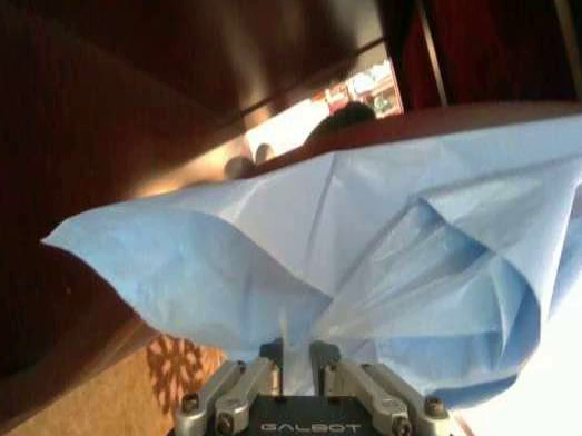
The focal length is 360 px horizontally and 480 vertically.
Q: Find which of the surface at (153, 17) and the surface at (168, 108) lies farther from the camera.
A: the surface at (168, 108)
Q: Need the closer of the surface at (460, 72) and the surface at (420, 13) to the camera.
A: the surface at (460, 72)
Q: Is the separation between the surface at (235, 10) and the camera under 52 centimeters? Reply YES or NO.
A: NO
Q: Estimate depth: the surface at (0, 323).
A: about 39 centimeters
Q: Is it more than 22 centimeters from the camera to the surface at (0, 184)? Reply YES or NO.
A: YES
